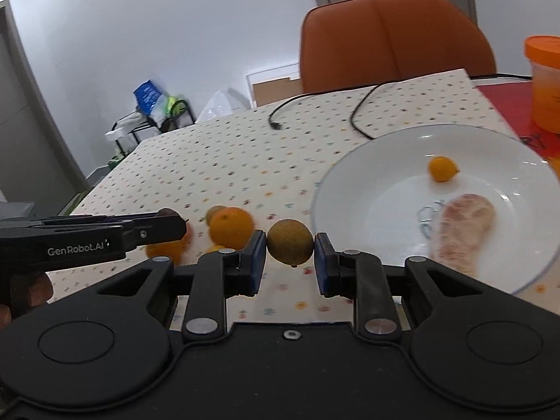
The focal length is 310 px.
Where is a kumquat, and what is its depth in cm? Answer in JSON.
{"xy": [442, 168], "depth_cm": 25.9}
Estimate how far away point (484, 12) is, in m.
1.217
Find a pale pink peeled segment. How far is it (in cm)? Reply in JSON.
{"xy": [463, 226], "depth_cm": 19.7}
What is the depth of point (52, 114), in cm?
218.9
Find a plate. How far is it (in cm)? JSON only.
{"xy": [537, 255], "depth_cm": 14.4}
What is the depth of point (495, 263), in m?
0.175
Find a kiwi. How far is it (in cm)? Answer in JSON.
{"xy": [290, 241], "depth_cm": 12.9}
